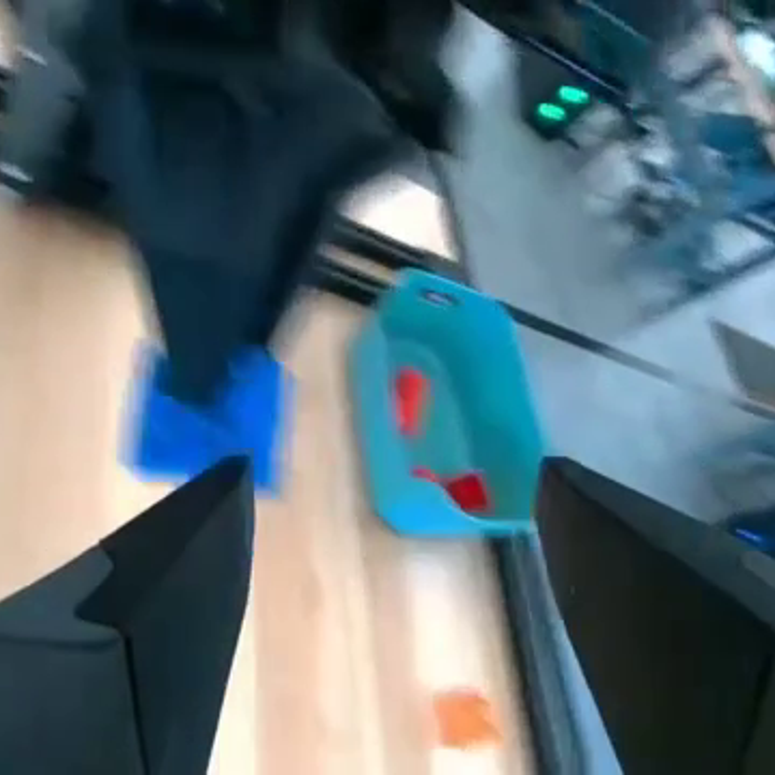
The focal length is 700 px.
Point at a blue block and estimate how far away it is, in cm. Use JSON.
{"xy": [186, 438], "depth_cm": 15.8}
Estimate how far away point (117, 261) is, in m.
0.475
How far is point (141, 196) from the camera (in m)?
0.138
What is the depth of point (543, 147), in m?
3.373
